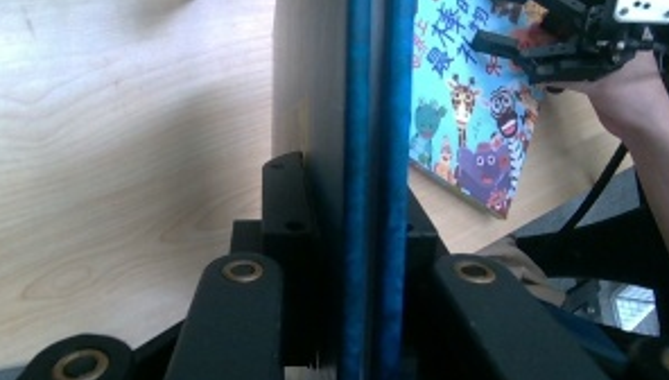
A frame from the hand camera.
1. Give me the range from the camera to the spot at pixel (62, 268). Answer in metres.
about 0.31 m
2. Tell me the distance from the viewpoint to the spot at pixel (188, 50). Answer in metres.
about 0.36 m
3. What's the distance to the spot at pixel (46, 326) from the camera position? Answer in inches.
about 12 in
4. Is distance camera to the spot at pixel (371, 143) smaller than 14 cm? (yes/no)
yes
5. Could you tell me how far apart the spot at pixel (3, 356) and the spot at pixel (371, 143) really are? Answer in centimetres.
about 33 cm
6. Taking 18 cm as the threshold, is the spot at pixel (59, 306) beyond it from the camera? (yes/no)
yes
